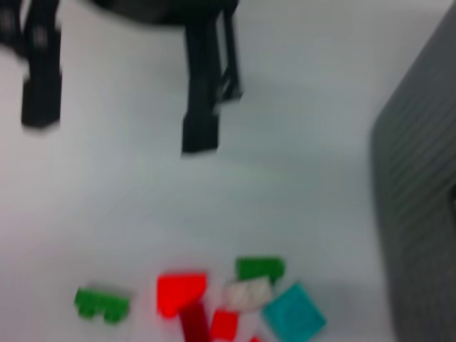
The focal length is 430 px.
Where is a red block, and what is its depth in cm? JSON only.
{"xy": [224, 329], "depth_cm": 28.0}
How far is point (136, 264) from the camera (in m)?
0.296
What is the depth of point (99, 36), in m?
0.388
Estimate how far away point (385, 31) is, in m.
0.459
